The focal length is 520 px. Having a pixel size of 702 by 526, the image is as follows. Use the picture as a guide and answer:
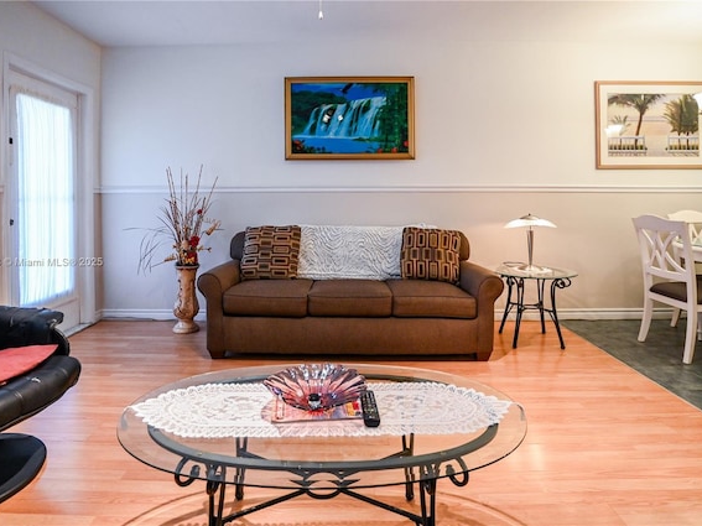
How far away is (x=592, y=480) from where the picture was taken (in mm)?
2019

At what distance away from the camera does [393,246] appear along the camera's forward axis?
4203 mm

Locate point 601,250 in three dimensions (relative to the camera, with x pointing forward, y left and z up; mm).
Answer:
(4696, -2246, 111)

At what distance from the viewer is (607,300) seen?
4.72 meters

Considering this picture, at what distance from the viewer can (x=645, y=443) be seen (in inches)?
91.3

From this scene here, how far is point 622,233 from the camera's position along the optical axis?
4.70m

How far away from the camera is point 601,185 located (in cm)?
465

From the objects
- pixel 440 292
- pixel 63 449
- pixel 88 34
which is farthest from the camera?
pixel 88 34

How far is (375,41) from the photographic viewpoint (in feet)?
14.7

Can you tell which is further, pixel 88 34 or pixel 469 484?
pixel 88 34

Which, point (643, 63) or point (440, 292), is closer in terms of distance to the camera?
point (440, 292)

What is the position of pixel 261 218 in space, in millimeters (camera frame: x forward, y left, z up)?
(4609, 799, 399)

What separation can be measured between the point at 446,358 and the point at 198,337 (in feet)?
6.37

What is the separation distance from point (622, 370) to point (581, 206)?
5.97 feet

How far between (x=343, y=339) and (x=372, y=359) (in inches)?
10.6

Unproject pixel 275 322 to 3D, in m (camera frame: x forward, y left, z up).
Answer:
(3.49, 0.51, -0.40)

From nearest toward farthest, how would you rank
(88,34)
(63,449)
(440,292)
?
(63,449), (440,292), (88,34)

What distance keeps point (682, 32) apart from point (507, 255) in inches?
90.9

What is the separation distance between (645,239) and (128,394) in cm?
368

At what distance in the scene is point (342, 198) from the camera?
15.1ft

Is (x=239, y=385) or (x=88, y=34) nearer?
(x=239, y=385)

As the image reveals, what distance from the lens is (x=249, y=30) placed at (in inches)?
165

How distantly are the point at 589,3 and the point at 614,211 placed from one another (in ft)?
5.93
